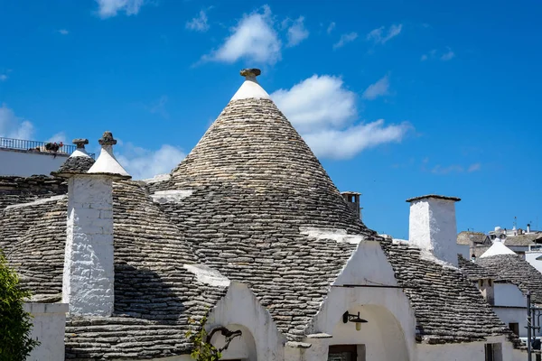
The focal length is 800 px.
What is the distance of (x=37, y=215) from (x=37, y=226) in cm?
155

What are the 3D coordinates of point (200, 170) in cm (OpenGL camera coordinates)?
(-166, 25, -1895)

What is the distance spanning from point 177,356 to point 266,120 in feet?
27.0

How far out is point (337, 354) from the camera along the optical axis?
55.6 ft

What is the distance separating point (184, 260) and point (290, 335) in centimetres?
252

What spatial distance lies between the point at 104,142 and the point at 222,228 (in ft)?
16.3

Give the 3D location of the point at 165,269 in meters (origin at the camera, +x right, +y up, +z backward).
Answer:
(-1.93, -1.63, -14.67)

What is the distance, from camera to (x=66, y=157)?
31.0 m

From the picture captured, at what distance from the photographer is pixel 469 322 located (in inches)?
725

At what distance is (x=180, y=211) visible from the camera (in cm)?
1745

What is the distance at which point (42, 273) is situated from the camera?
13531 millimetres

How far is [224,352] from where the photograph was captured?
14500 millimetres

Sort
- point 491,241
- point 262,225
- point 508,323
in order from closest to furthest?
point 262,225 < point 508,323 < point 491,241

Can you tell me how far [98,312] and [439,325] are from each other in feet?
26.1

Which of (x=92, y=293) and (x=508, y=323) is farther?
(x=508, y=323)

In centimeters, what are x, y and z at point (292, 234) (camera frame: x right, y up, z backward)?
(45, -115, -1717)

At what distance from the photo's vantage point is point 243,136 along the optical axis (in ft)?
63.6

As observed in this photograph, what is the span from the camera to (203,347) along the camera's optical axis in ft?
44.0

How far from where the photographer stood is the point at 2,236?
16.6 metres

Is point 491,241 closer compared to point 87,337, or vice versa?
point 87,337

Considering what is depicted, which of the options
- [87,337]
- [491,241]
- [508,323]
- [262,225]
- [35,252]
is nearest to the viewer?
[87,337]

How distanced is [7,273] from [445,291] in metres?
12.0

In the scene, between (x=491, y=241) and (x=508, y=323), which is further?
(x=491, y=241)
